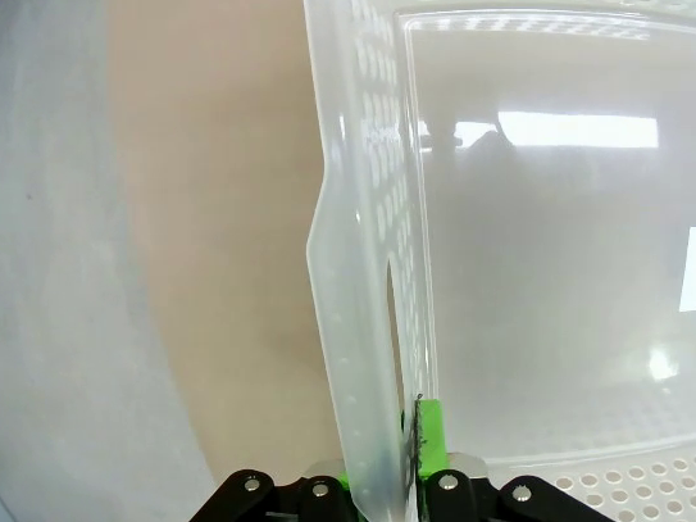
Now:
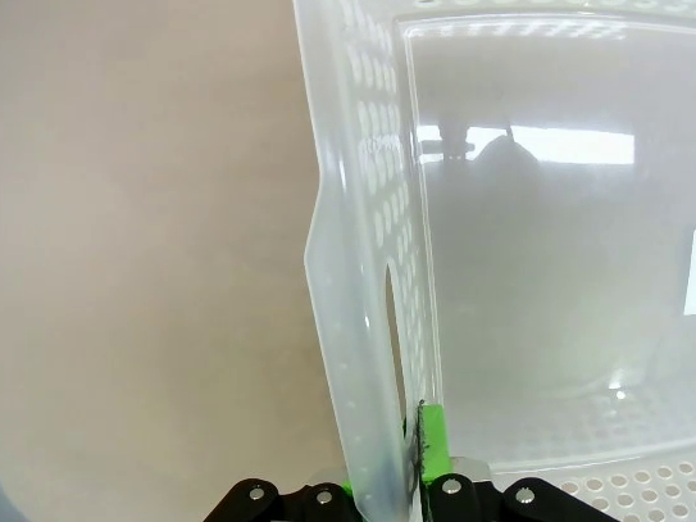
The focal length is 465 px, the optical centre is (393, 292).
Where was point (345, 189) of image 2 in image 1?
moved
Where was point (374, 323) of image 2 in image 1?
moved
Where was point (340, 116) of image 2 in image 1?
moved
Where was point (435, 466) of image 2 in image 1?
moved
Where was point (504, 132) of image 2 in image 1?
moved
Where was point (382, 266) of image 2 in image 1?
moved
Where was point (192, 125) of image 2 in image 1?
out of view
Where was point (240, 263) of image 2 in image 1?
out of view
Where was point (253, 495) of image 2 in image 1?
on the gripper
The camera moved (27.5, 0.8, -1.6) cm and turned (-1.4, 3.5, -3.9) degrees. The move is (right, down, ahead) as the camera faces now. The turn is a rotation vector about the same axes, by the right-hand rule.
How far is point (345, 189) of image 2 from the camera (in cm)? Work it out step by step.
In image 1: it moved, so can't triangulate
Estimated depth ≈ 8.6 cm
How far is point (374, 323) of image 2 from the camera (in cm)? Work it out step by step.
In image 1: it moved, so can't triangulate
Estimated depth ≈ 9.5 cm
